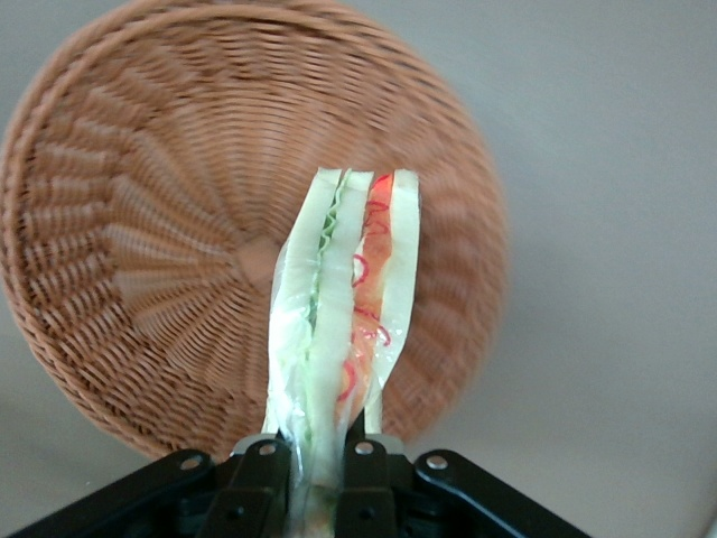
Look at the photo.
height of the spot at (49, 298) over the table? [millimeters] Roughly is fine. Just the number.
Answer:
48
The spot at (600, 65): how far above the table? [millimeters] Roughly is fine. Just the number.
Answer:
0
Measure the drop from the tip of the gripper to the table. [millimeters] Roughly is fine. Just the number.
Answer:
150
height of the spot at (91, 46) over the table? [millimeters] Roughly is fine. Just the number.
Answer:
57
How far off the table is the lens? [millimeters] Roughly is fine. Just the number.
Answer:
294
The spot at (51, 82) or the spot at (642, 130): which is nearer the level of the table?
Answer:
spot at (642, 130)
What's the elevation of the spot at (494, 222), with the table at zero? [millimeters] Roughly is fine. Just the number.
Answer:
55
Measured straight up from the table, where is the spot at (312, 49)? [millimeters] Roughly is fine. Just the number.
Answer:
41
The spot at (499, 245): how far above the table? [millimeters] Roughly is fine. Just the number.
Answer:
54
